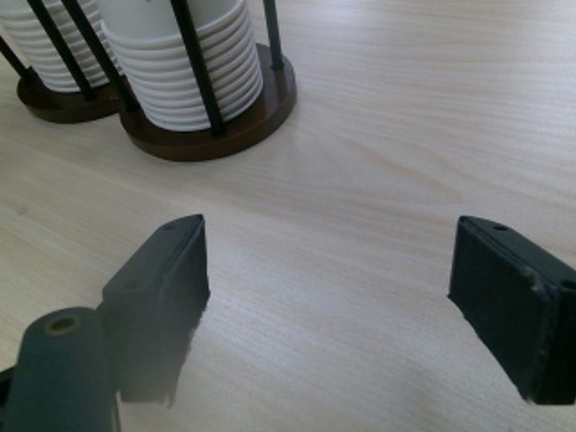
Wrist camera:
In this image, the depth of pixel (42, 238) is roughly 7.7 inches.
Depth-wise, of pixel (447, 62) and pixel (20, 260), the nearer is pixel (20, 260).
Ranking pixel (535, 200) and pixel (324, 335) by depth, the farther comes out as pixel (535, 200).
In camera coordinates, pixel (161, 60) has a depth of 7.0 inches.
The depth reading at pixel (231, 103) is 8.1 inches.
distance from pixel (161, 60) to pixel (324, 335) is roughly 5.5 inches
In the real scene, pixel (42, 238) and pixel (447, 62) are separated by 9.8 inches, point to point.
